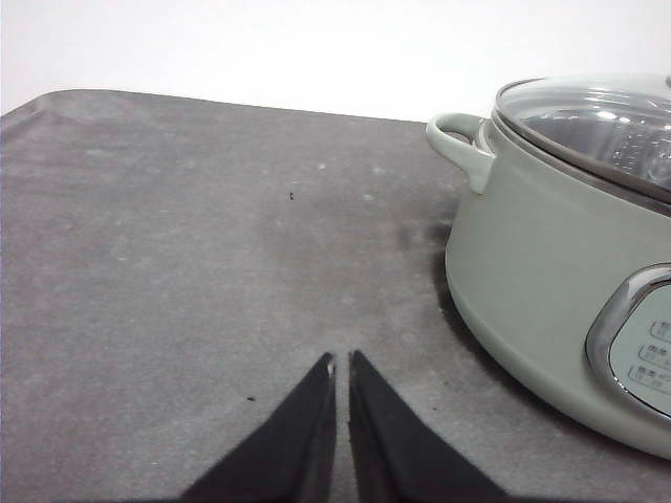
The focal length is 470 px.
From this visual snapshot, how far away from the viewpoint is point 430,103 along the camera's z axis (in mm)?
722

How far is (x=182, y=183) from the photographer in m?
0.47

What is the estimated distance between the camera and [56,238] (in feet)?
1.20

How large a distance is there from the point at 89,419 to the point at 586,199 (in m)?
0.26

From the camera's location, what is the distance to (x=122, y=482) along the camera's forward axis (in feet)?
0.70

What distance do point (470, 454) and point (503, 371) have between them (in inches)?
2.70

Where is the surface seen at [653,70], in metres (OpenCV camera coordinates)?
(0.453, -0.269, 0.711)

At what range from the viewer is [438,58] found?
687 millimetres

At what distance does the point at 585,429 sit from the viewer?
0.871 feet

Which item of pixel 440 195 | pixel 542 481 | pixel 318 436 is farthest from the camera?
pixel 440 195

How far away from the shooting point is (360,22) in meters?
0.66

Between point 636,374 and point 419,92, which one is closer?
point 636,374

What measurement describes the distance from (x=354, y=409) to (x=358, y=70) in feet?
2.15

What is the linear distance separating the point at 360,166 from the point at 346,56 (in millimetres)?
216

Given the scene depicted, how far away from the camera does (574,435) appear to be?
0.857ft

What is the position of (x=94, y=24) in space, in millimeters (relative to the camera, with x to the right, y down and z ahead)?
(-339, -302, 637)

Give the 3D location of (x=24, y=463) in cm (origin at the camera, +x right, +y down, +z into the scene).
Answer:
(-14.6, 9.6, 21.4)

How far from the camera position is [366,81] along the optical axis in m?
0.70

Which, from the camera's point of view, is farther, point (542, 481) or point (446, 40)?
point (446, 40)

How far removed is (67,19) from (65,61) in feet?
0.18

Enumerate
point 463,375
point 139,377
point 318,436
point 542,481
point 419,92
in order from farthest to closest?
1. point 419,92
2. point 463,375
3. point 139,377
4. point 542,481
5. point 318,436

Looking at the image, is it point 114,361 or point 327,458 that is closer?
point 327,458

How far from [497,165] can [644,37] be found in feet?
1.97
